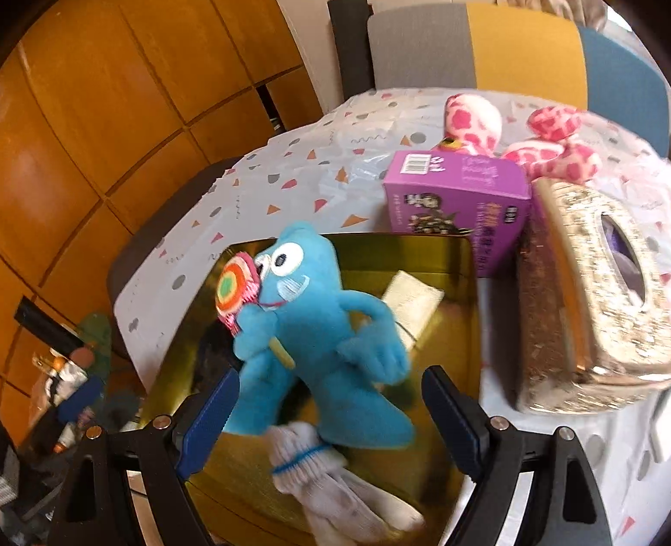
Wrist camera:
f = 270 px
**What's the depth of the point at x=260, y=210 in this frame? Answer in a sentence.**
In this image, the depth of the point at x=260, y=210 is roughly 43.2 centimetres.

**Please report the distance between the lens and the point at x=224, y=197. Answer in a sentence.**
Looking through the camera, the point at x=224, y=197 is about 52.6 centimetres away.

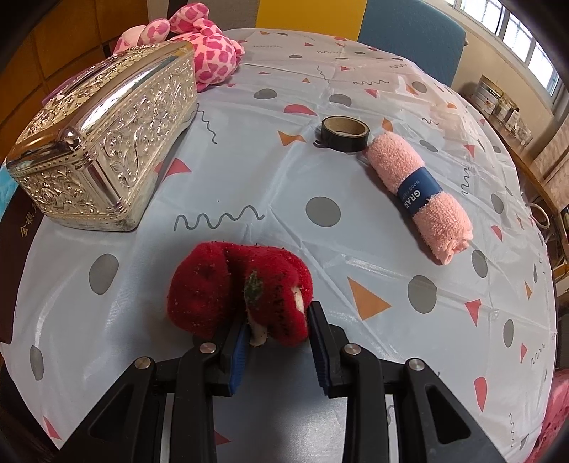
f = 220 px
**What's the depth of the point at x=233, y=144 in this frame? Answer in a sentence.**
In this image, the depth of the point at x=233, y=144 is roughly 18.2 centimetres.

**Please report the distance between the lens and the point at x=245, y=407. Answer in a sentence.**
Looking through the camera, the point at x=245, y=407 is about 9.5 centimetres away.

